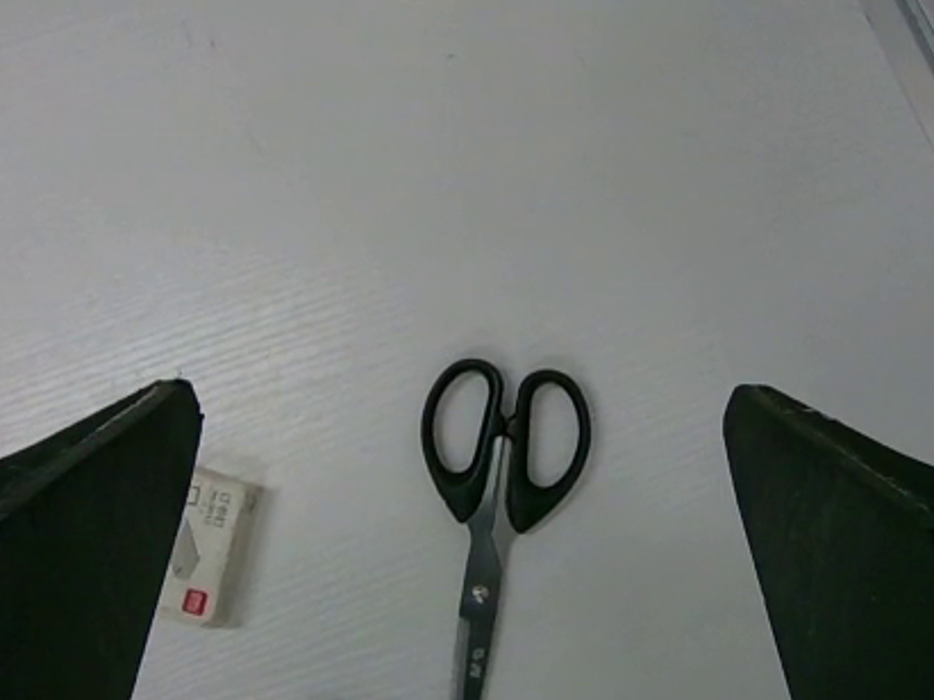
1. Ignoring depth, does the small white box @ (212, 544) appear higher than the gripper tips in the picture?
no
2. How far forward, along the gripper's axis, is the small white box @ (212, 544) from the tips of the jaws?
6.3 centimeters
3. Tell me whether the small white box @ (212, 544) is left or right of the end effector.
left
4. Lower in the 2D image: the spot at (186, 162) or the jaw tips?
the jaw tips
